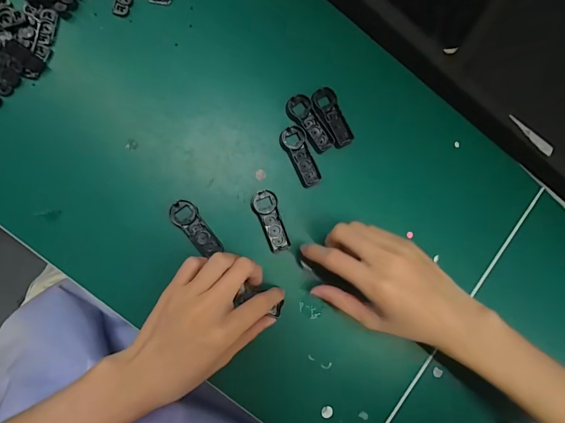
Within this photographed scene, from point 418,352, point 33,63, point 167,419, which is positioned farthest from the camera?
point 418,352

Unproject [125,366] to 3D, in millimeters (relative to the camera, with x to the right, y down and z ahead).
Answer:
(-110, 109, 231)

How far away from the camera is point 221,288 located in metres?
0.236

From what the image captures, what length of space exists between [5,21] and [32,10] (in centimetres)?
2.2

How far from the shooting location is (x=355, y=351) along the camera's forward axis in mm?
305

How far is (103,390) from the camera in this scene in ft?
0.747

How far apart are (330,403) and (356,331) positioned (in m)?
0.067

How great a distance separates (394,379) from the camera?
309mm

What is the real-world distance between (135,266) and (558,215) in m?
0.452

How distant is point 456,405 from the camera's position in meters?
0.317

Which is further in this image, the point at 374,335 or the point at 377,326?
the point at 374,335

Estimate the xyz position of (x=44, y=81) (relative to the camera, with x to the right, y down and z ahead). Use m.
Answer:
(-0.190, -0.104, 0.263)

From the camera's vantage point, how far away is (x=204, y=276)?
0.769 ft

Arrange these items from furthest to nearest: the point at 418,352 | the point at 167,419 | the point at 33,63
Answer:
the point at 418,352, the point at 33,63, the point at 167,419

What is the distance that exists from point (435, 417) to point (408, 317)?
14.7 centimetres

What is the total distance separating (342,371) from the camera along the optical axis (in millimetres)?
300

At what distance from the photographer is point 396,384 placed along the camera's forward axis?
1.014ft

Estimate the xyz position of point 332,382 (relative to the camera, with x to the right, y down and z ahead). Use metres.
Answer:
(0.045, 0.154, 0.297)

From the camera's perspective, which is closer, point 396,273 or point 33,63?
point 396,273

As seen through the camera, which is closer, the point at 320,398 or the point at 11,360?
the point at 320,398

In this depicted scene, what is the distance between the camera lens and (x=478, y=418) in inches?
12.51

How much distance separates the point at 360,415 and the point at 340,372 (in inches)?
1.64

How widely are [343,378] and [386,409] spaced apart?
51 mm
